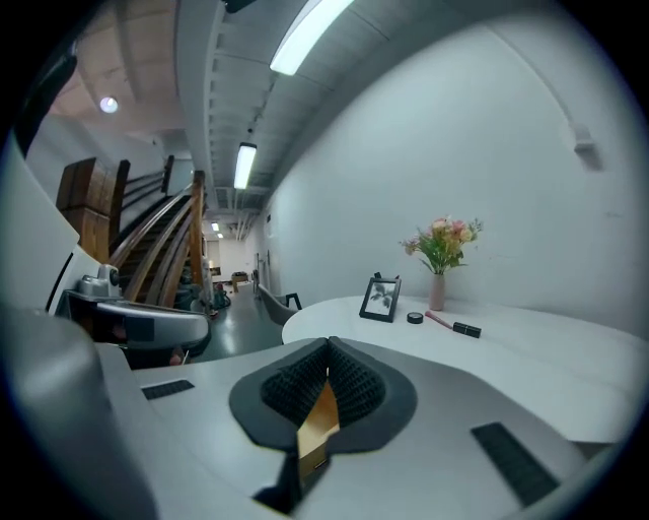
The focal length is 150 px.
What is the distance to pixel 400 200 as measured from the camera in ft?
2.42

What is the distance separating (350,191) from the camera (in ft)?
3.44

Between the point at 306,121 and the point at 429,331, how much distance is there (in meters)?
2.38

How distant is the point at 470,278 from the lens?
488 millimetres

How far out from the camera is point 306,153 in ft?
5.21

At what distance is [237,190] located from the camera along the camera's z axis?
9.427ft

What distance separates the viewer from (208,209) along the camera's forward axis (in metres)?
3.45

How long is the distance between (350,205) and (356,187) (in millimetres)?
135

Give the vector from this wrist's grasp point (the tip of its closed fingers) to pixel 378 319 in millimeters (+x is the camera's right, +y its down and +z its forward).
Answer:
(175, 136, 363)

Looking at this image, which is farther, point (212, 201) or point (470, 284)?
point (212, 201)

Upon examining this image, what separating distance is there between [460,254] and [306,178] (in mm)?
1645

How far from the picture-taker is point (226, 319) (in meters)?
2.38

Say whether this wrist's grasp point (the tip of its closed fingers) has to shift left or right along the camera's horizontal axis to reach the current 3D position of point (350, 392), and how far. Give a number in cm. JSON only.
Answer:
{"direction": "right", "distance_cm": 2.1}

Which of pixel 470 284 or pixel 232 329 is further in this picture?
pixel 232 329

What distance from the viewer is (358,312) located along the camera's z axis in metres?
0.56

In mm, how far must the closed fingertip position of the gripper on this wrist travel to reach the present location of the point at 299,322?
431

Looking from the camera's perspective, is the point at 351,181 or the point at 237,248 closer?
the point at 351,181

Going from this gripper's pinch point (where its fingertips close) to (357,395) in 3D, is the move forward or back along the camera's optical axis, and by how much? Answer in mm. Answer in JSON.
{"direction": "back", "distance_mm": 37}

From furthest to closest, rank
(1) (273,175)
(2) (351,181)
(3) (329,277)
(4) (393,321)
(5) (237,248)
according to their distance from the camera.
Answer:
(5) (237,248) > (1) (273,175) > (3) (329,277) > (2) (351,181) > (4) (393,321)

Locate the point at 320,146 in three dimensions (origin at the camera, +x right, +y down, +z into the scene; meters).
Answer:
(-0.063, -1.152, 1.339)

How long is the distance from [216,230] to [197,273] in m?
2.18

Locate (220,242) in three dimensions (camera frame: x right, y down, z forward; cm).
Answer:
(-288.2, -51.6, 366.3)

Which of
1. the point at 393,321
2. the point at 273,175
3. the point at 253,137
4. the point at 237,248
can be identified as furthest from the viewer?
the point at 237,248

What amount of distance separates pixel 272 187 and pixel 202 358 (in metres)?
2.94

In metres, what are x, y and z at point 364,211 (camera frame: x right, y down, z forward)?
(0.241, -0.320, 0.953)

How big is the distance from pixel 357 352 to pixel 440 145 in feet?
2.91

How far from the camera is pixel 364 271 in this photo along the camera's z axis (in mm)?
984
